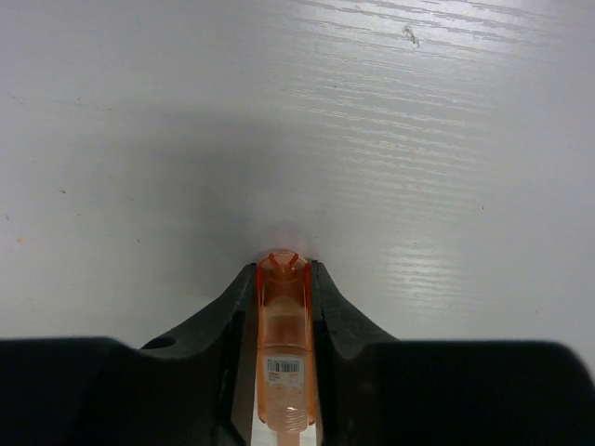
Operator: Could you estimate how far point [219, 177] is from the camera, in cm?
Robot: 13.4cm.
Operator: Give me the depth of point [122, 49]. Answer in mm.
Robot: 119mm.
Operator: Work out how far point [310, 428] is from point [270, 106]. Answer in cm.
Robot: 14.8cm.
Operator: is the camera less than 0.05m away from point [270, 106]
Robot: Nope.
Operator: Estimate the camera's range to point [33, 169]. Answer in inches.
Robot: 5.2in.
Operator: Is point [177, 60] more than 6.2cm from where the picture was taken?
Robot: Yep.
